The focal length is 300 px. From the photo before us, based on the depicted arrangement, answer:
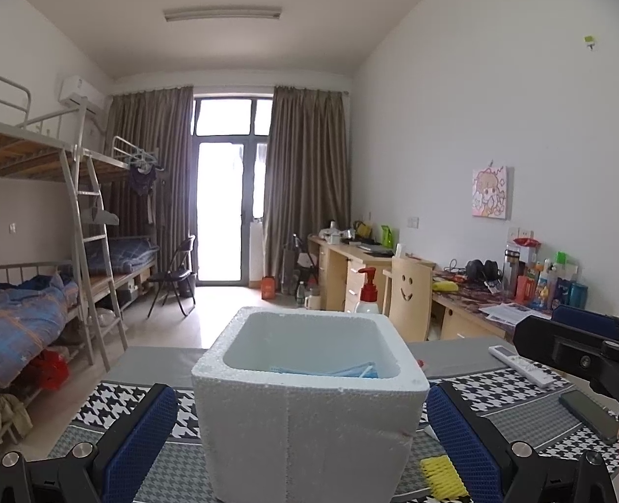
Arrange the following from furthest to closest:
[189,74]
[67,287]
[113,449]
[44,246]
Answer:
[189,74]
[44,246]
[67,287]
[113,449]

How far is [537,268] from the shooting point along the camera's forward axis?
1.117 meters

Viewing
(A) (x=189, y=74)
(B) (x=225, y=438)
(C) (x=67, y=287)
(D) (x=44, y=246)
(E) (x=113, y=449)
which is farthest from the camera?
(A) (x=189, y=74)

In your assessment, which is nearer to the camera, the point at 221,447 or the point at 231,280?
the point at 221,447

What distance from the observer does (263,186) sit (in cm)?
385.3

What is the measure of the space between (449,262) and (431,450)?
5.992ft

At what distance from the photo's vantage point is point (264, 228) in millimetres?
3907

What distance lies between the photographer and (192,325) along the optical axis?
8.414ft

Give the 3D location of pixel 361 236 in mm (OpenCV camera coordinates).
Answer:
(561, -173, 3249)

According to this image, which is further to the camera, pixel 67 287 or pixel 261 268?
pixel 261 268

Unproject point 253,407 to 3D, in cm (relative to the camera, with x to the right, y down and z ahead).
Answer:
(-4.1, 11.0, 19.3)

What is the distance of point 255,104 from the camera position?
3.844 metres

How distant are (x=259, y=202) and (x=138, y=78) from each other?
2661mm

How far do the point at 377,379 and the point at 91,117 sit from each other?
4.364 meters

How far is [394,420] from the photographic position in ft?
0.634

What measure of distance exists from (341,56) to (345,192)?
6.275ft

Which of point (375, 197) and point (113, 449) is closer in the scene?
point (113, 449)

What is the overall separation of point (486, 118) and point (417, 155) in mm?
871

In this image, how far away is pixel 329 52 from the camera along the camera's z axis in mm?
3279

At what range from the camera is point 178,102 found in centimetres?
346.6

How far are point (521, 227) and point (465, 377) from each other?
120.9cm

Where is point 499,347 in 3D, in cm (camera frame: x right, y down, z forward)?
(45.8, 21.0, 59.5)

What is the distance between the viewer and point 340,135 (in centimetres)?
394.6
